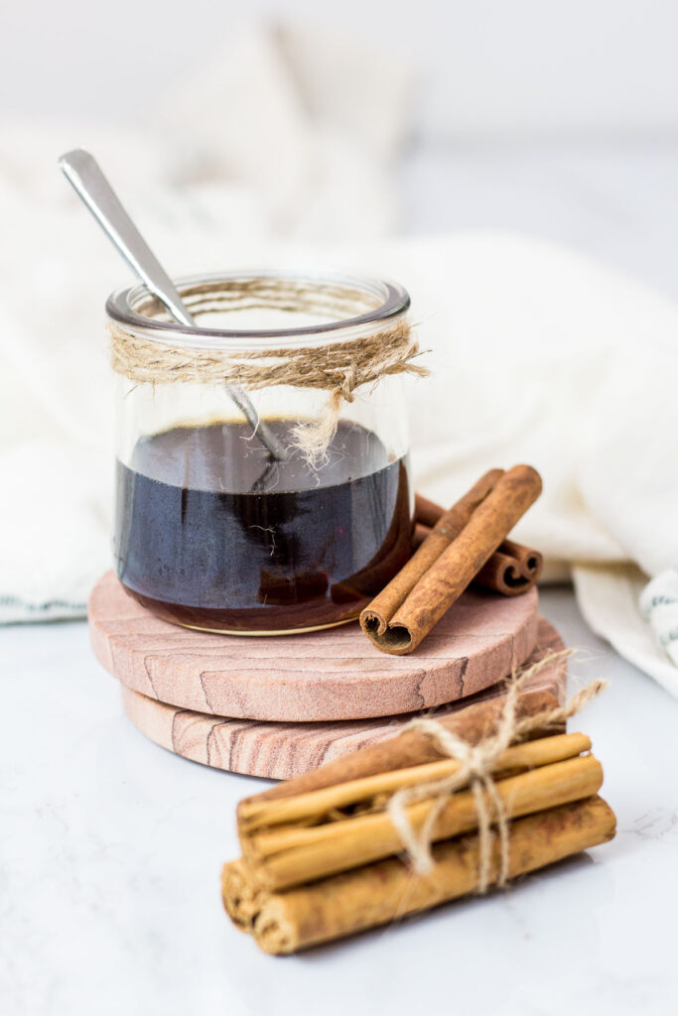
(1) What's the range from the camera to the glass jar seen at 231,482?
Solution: 364 mm
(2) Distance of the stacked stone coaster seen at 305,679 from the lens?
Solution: 354 mm
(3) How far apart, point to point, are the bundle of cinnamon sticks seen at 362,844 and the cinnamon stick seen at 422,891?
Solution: 18 mm
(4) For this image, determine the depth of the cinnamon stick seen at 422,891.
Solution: 313 mm
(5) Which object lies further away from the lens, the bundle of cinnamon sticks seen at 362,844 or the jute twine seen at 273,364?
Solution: the jute twine
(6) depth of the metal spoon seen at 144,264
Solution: 383 mm
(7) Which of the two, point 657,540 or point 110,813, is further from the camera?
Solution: point 657,540
